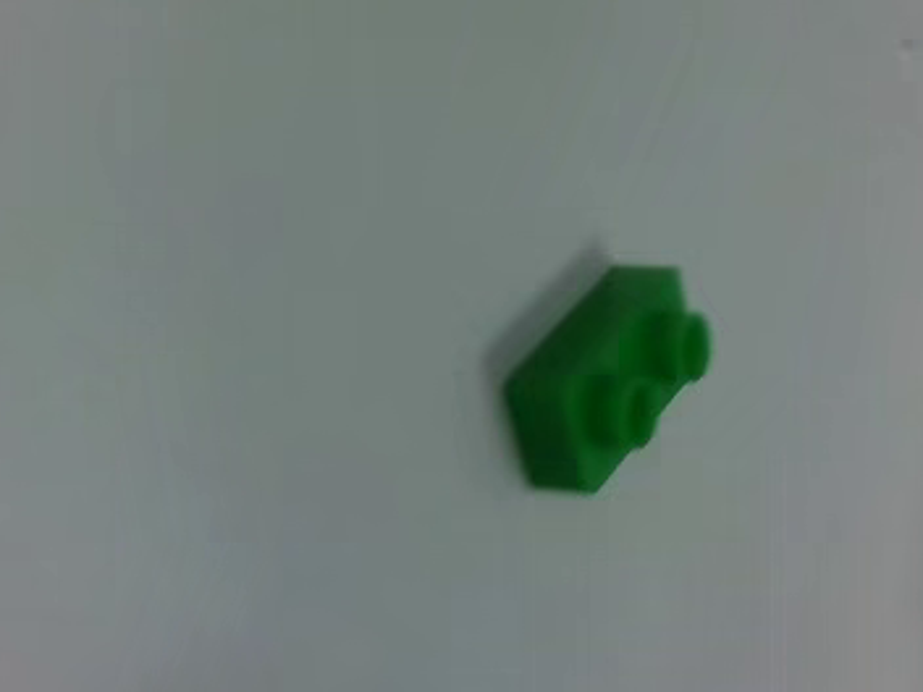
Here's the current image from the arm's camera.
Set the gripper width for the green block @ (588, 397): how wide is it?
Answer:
about 1.8 centimeters
